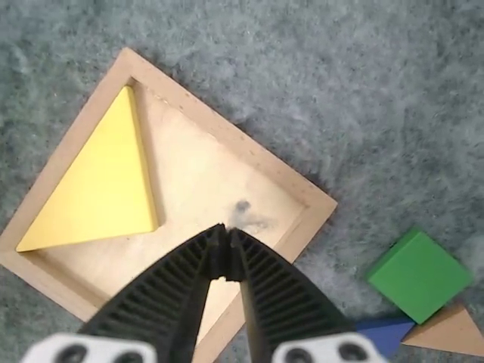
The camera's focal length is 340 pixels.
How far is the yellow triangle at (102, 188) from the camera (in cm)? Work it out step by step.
Actual size: about 5.1 cm
Edge pixels: (70, 167), (157, 225)
Apparent size = sqrt((157 - 70)^2 + (225 - 167)^2) = 105 px
Depth = focal length * actual size / apparent size = 340 * 5.1 / 105 = 16.5 cm
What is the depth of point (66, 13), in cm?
17.2
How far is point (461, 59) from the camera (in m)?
0.17
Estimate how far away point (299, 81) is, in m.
0.17
